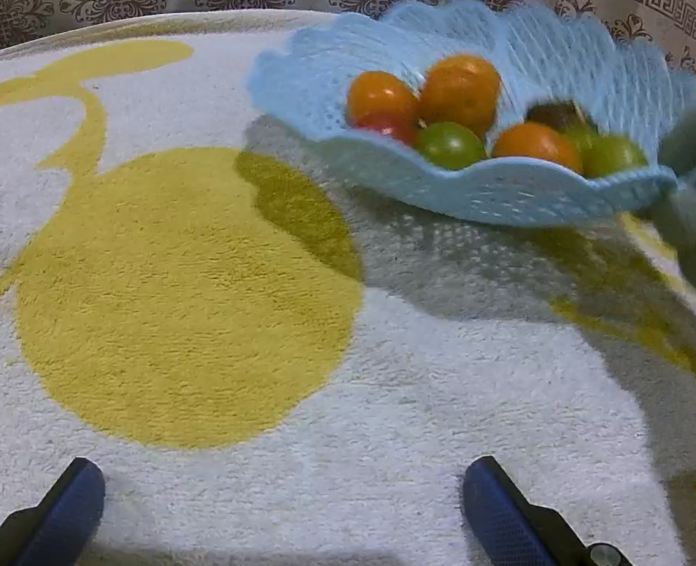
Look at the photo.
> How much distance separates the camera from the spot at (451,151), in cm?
16.9 cm
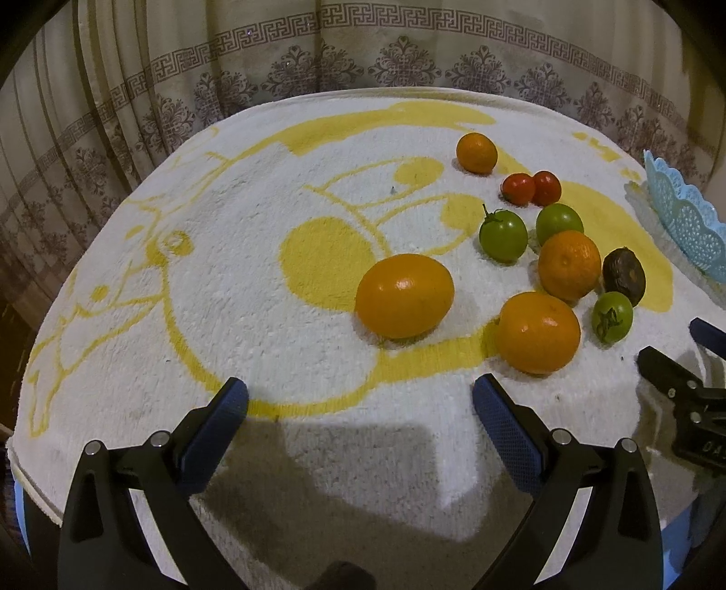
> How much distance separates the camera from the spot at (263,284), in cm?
14.8 cm
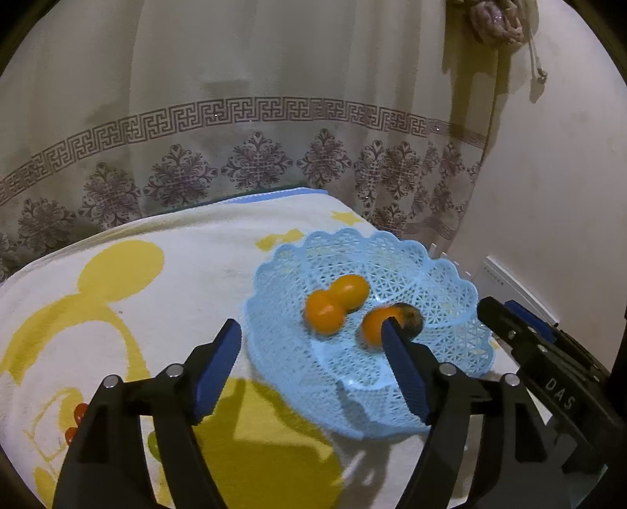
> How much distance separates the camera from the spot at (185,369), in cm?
7.3 cm
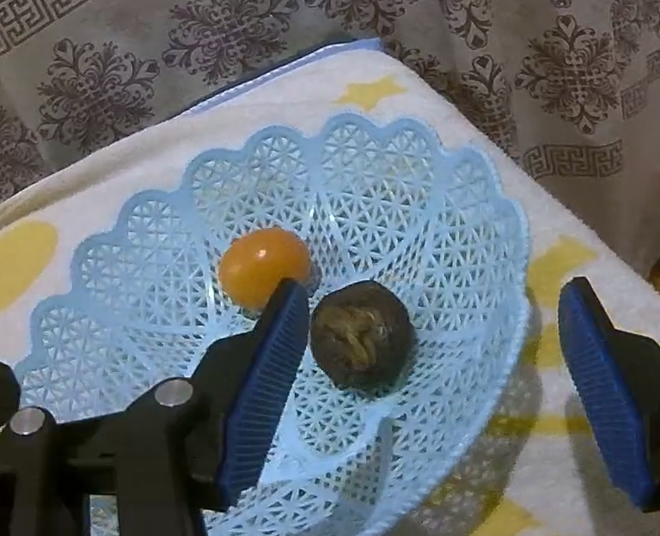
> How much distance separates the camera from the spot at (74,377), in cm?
21.6 cm
